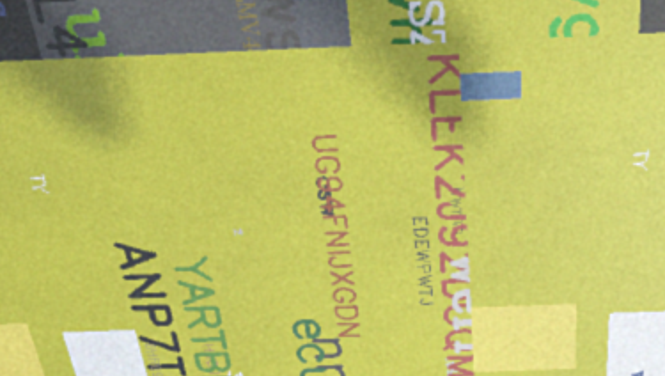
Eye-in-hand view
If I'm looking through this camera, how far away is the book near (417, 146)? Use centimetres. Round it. It's roughly 19 cm from the lens.
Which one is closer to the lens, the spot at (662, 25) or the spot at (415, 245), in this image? The nearer one is the spot at (662, 25).
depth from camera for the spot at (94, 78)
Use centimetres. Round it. It's roughly 20 cm from the lens.
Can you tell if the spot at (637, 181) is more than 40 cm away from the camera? no
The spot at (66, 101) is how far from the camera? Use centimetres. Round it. Its depth is about 20 cm.
